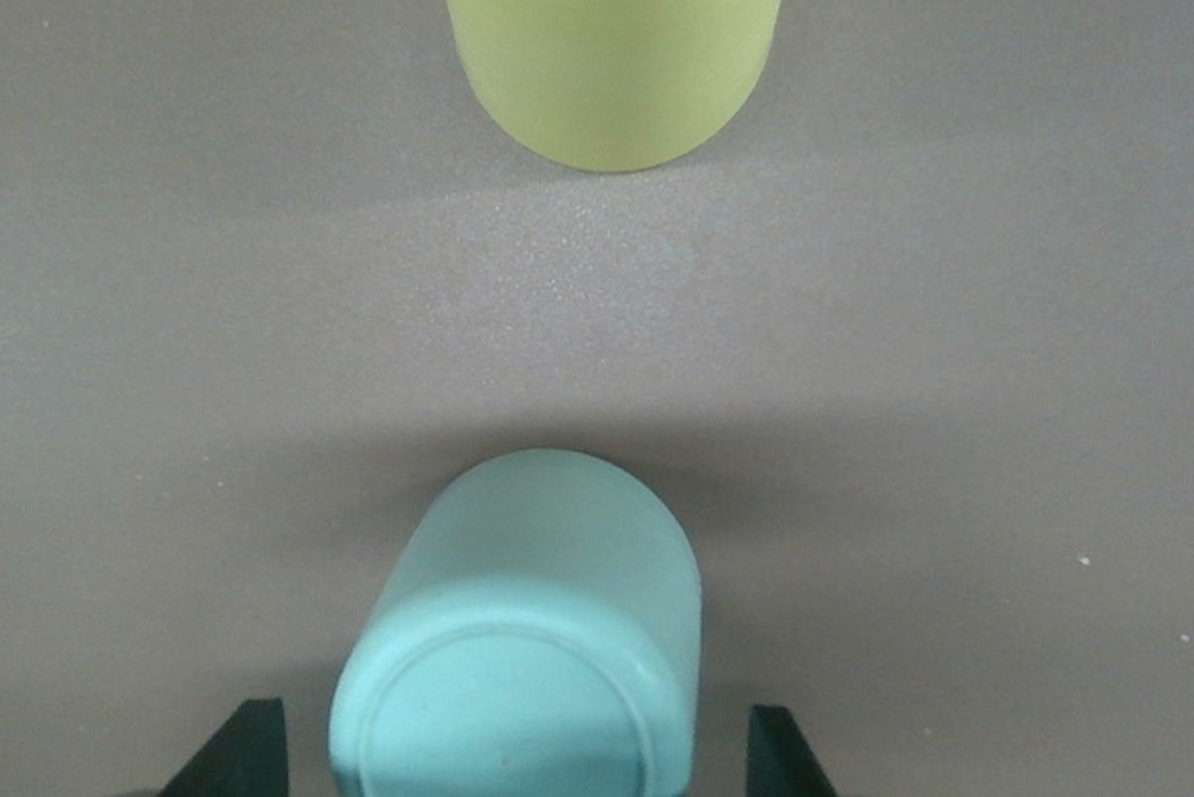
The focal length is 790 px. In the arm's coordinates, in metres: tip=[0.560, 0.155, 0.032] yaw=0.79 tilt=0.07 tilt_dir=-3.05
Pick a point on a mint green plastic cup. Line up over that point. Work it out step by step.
Mint green plastic cup: at (511, 729)
Spot straight below the gripper: (525, 724)
Gap right in the picture ≈ 0.004 m
Gap up in the picture ≈ 0.020 m
Picture right, in the arm's axes = (cos(yaw), sin(yaw)) = (cos(0.79), sin(0.79)) = (0.704, 0.710)
Picture up, in the arm's axes = (-sin(yaw), cos(yaw)) = (-0.710, 0.704)
Move = gap right · picture right + gap up · picture up = 0.004 · (0.704, 0.710) + 0.020 · (-0.710, 0.704) = (-0.011, 0.017) m
New position = tip + move = (0.560, 0.155) + (-0.011, 0.017) = (0.549, 0.172) m
Length of the move = √((-0.011)² + 0.017²) = 0.02025 m
Lined up already (within 0.02 m)? 0.02025 ≥ 0.02, so no
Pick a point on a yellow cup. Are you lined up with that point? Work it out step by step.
Yellow cup: at (609, 59)
Spot straight below the gripper: (525, 724)
Gap right in the picture ≈ 0.018 m
Gap up in the picture ≈ 0.126 m
Picture right, in the arm's axes = (cos(yaw), sin(yaw)) = (cos(0.79), sin(0.79)) = (0.704, 0.710)
Picture up, in the arm's axes = (-sin(yaw), cos(yaw)) = (-0.710, 0.704)
Move = gap right · picture right + gap up · picture up = 0.018 · (0.704, 0.710) + 0.126 · (-0.710, 0.704) = (-0.077, 0.101) m
New position = tip + move = (0.560, 0.155) + (-0.077, 0.101) = (0.483, 0.256) m
Length of the move = √((-0.077)² + 0.101²) = 0.127 m
Lined up (within 0.02 m)? 0.127 ≥ 0.02, so no
